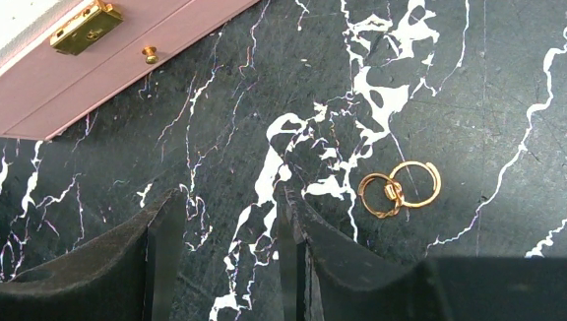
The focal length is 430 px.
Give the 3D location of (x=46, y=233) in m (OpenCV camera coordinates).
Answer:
(-0.165, 0.051, 0.286)

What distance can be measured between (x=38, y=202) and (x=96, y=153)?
0.064 metres

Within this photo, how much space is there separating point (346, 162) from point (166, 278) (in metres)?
0.121

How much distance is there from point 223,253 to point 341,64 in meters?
0.119

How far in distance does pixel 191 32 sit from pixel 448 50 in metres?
0.132

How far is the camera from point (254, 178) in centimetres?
23.1

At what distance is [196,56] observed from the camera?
0.247m

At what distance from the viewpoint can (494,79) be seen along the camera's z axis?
193mm

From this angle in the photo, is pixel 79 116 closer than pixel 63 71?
No

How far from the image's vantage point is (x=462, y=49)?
19.8 centimetres

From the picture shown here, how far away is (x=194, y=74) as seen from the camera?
0.811 ft

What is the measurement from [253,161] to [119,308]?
0.525 feet

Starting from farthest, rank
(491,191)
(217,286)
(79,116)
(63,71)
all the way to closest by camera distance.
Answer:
(79,116), (217,286), (63,71), (491,191)

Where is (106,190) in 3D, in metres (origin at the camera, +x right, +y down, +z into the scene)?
(-0.114, 0.019, 0.267)

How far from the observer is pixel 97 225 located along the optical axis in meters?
0.269

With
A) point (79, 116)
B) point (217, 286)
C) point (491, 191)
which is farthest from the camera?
point (79, 116)

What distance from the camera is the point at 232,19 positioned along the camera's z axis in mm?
240

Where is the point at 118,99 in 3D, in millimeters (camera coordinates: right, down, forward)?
(-107, -39, 267)

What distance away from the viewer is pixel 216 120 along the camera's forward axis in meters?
0.241

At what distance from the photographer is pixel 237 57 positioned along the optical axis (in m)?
0.237

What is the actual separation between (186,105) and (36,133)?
0.359 feet

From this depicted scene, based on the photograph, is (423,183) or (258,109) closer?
(423,183)

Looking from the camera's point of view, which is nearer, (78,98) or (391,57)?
(391,57)
